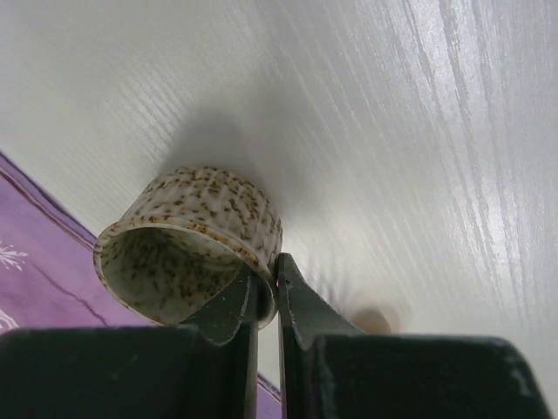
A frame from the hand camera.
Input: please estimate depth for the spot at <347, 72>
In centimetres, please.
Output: Depth: 11.3 centimetres.
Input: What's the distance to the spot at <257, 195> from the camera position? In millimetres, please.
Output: Close to 143 millimetres.
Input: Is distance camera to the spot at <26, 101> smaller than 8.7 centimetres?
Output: No.
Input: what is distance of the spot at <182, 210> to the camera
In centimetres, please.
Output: Depth: 11.5 centimetres.
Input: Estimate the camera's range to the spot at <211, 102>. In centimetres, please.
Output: The depth is 12.5 centimetres.
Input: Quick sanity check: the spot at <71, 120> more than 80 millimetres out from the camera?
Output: Yes.
